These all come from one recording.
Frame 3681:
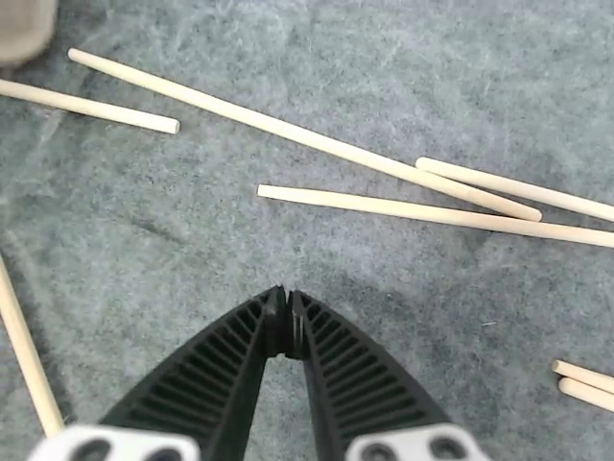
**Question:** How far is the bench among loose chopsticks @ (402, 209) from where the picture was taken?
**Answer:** It's about 165 millimetres away.

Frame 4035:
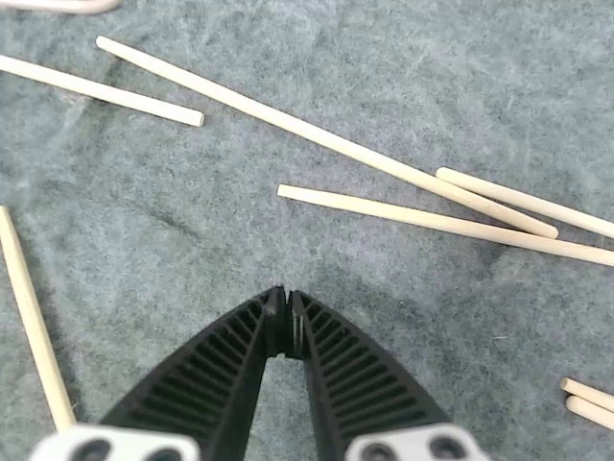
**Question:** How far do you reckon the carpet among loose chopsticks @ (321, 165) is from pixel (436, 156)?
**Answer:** Close to 46 millimetres.

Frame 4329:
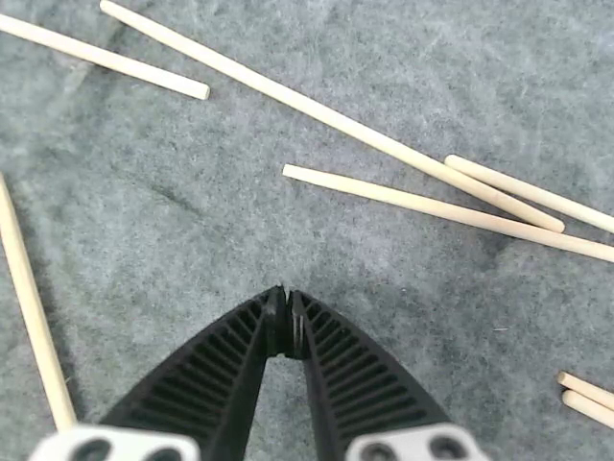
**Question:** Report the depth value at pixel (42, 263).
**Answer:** It's roughly 149 millimetres from the lens.

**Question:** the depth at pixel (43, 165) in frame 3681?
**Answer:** Pixel (43, 165) in frame 3681 sits about 168 millimetres away.

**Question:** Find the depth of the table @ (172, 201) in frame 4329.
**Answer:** Maybe 157 millimetres.

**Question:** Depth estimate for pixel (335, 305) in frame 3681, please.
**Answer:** Somewhere near 157 millimetres.

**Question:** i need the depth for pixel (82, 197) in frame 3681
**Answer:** That's 165 millimetres.

